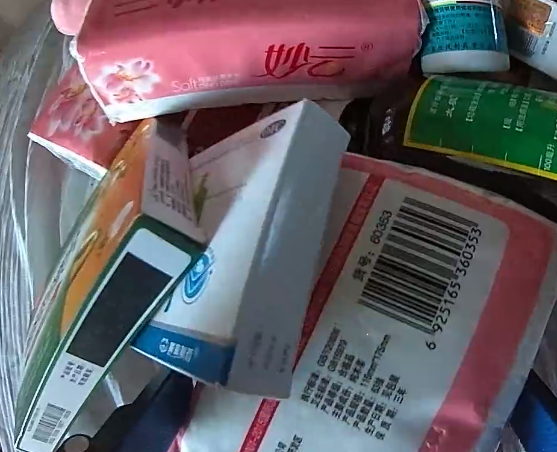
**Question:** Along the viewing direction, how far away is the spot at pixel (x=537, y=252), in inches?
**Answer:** 2.7 inches

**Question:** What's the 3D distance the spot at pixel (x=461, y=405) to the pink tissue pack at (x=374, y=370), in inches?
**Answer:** 0.8 inches

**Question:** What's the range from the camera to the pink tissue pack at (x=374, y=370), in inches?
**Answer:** 3.0 inches

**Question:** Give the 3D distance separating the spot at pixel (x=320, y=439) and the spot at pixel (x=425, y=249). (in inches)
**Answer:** 2.0 inches

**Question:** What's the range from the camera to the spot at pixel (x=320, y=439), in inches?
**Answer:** 3.0 inches

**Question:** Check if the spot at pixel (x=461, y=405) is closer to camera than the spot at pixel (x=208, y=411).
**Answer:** Yes

